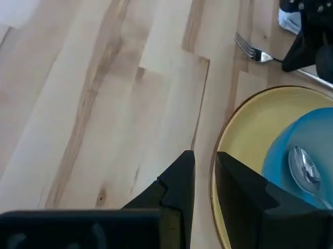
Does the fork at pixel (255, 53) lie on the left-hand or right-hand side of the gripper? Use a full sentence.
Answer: Relative to the gripper, the fork at pixel (255, 53) is on the right.
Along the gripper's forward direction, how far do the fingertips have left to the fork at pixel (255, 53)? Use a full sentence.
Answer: The approach depth from the fingertips to the fork at pixel (255, 53) is about 27.9 cm.
